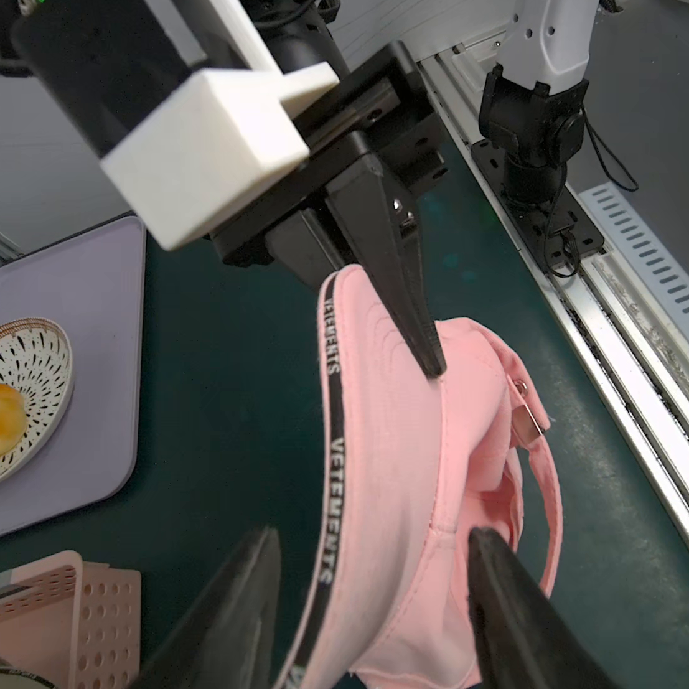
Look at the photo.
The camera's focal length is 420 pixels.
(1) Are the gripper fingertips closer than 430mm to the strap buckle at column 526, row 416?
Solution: yes
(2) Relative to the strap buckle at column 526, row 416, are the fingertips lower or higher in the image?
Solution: lower
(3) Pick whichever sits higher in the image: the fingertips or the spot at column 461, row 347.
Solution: the spot at column 461, row 347
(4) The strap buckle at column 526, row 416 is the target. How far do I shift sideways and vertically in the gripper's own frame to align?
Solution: right by 94mm, down by 80mm
